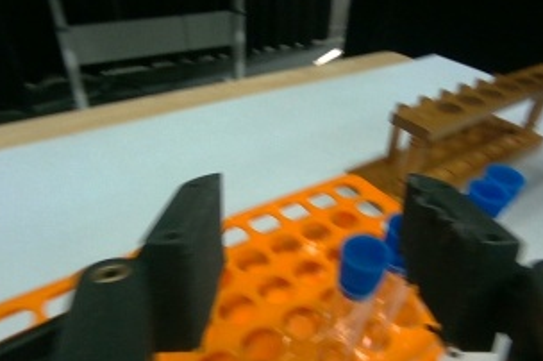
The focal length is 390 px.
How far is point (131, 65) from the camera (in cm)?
218.9
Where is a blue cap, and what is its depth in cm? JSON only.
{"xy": [367, 256], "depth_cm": 12.5}
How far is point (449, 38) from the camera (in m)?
1.249
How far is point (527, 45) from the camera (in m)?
1.019
